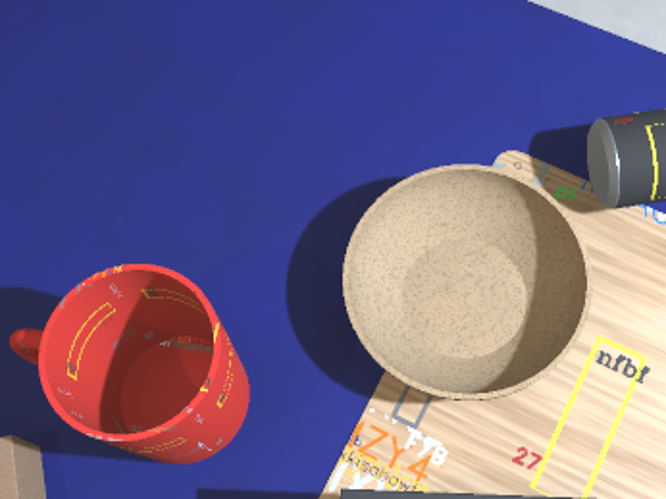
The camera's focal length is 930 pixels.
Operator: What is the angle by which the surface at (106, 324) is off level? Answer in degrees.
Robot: Around 88°.
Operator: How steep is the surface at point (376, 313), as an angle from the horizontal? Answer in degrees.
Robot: Around 44°.
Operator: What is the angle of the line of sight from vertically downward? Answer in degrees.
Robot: Around 22°.
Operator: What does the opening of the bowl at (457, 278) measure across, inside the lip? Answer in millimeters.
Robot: Around 129 mm.
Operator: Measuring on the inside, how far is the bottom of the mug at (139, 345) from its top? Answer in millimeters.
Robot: Around 101 mm.
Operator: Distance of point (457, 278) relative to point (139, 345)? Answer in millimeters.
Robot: Around 186 mm.
